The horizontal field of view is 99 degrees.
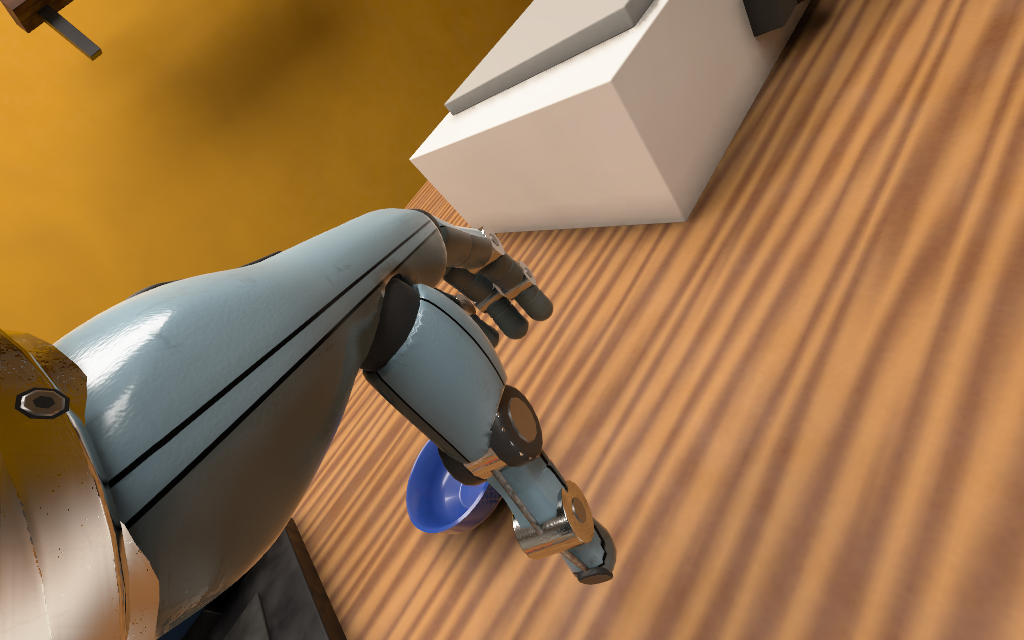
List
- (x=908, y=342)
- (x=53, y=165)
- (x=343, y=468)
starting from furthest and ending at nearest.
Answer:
1. (x=53, y=165)
2. (x=343, y=468)
3. (x=908, y=342)

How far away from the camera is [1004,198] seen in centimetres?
27.0

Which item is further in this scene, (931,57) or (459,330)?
(931,57)

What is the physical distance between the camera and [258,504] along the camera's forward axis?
0.199 feet

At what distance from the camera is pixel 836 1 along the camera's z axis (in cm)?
50.4

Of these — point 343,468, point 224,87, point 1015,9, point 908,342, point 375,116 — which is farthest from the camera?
point 375,116

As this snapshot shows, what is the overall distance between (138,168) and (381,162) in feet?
3.091

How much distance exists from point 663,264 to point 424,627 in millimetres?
369

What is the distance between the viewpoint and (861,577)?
208 millimetres

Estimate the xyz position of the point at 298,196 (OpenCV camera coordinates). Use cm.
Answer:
(-95.6, -55.3, 196.1)

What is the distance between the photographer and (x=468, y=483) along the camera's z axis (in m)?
0.126

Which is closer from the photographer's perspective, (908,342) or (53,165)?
(908,342)

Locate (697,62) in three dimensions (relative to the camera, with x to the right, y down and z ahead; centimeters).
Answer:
(17.5, -24.3, 41.3)

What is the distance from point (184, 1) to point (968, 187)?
2331 millimetres

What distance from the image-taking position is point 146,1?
5.201ft

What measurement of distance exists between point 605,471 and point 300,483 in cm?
28.8

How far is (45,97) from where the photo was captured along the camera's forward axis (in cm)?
146.5

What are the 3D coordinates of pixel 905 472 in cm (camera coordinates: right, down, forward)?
(19.9, 7.7, 22.1)

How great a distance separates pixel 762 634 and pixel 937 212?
285 mm

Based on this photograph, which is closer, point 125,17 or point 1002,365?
point 1002,365

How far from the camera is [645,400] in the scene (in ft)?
1.115

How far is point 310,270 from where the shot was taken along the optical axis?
87 millimetres

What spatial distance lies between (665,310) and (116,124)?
82.02 inches
